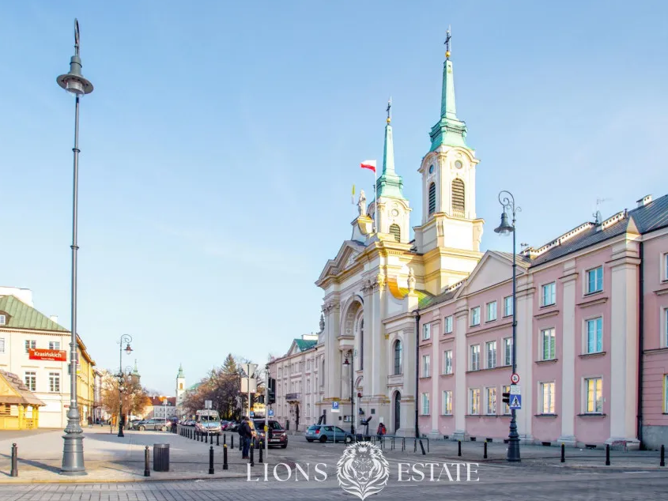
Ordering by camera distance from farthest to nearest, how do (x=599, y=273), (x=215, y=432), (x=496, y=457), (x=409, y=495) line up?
(x=215, y=432), (x=599, y=273), (x=496, y=457), (x=409, y=495)

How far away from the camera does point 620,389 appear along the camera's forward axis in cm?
3198

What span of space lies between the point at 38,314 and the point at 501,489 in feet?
230

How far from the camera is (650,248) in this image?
31.8 m

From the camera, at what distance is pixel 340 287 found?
78.7 meters

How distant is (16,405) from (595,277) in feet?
155

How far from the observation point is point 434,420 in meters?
52.8

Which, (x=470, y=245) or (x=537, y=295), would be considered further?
(x=470, y=245)

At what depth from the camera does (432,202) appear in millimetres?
68178

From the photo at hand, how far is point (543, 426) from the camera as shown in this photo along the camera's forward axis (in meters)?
38.6

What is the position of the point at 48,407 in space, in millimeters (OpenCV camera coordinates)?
(-28812, 15847, 74074)

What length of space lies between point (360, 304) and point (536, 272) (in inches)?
1384

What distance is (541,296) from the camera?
39.5m

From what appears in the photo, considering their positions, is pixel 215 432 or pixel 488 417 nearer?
pixel 488 417

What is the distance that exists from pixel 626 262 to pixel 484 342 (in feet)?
50.2

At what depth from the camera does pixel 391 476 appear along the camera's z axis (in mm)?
18679

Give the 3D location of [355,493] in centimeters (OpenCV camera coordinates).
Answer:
(43, 481, 1429)

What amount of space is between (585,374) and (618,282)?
540cm

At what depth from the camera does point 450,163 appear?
66.1 m

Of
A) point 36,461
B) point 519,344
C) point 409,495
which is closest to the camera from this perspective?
point 409,495

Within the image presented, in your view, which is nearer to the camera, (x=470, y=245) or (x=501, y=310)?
(x=501, y=310)

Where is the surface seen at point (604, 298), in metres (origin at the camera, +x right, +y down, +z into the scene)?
(12.83, 2.27, 33.44)

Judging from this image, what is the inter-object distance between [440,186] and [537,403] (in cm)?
2983
